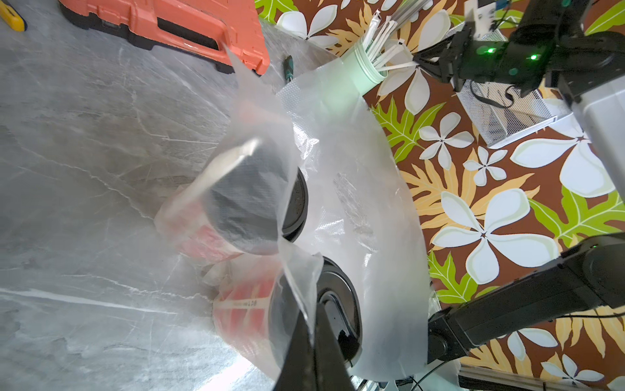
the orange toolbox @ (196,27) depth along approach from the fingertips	349 mm.
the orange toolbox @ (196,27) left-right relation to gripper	Left.
